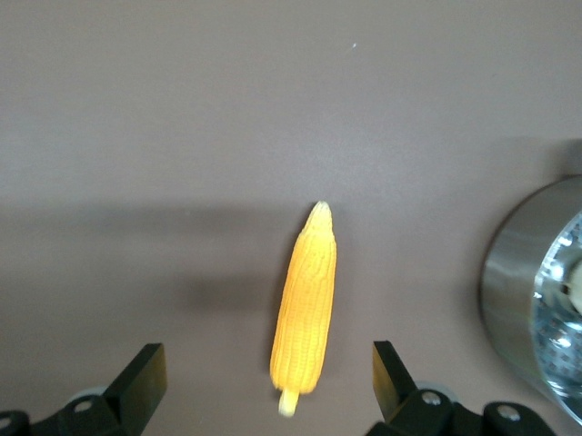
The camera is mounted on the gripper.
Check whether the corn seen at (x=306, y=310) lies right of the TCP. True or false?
true
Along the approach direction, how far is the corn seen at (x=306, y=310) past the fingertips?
~5.1 inches
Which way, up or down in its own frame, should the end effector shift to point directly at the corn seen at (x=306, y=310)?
down
